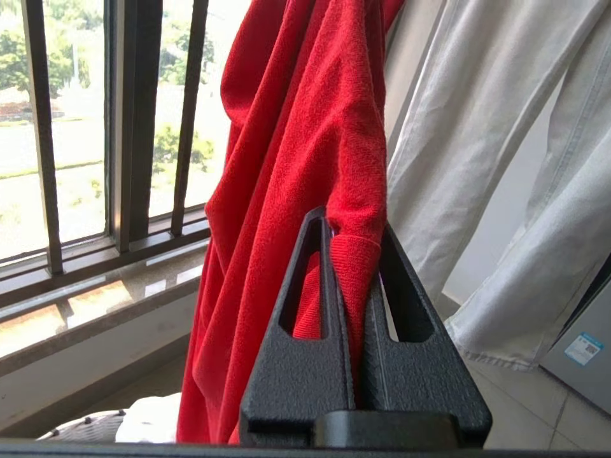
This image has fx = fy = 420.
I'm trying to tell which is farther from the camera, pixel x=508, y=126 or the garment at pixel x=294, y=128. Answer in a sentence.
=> Pixel x=508, y=126 is the farther one.
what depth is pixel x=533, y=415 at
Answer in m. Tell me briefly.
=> 1.107 metres from the camera.
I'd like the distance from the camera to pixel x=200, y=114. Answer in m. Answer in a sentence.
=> The camera is 0.849 metres from pixel x=200, y=114.
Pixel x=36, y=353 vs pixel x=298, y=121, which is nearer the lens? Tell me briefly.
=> Looks like pixel x=298, y=121.
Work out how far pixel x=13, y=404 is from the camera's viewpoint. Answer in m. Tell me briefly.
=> Around 0.683 metres.
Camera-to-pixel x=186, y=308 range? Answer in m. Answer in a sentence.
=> The depth is 0.918 metres.
